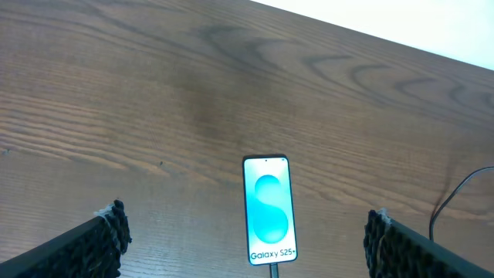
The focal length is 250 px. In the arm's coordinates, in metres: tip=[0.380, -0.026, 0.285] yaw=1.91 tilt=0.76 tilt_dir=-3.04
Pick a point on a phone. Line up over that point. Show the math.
Phone: pixel (270, 218)
Where the gripper would land: (203, 215)
Error right in the picture ≈ 0.101 m
Error up in the picture ≈ -0.004 m
Picture right, in the arm's axes = (cos(yaw), sin(yaw)) = (cos(1.91), sin(1.91)) = (-0.333, 0.943)
Picture up, in the arm's axes = (-sin(yaw), cos(yaw)) = (-0.943, -0.333)
Move = error right · picture right + error up · picture up = 0.101 · (-0.333, 0.943) + (-0.004) · (-0.943, -0.333) = (-0.030, 0.097) m
Goal = tip + move = (0.380, -0.026) + (-0.030, 0.097) = (0.350, 0.071) m
Length of the move = √((-0.030)² + 0.097²) = 0.102 m
Lined up before moving (within 0.02 m)? 0.102 ≥ 0.02, so no
